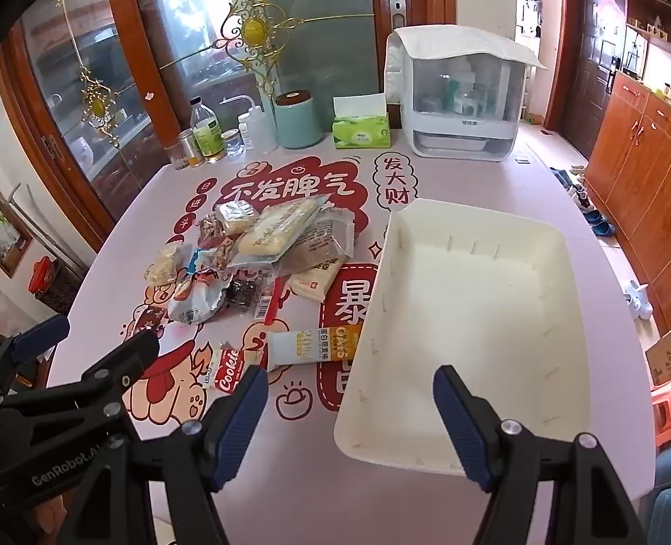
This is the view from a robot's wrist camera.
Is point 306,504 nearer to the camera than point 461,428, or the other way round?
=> Point 461,428
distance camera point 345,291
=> 15.3 inches
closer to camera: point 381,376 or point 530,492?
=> Point 530,492
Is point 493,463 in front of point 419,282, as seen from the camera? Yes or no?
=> Yes
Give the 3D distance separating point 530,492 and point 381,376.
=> 10.7 inches
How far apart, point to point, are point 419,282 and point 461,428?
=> 12.2 inches
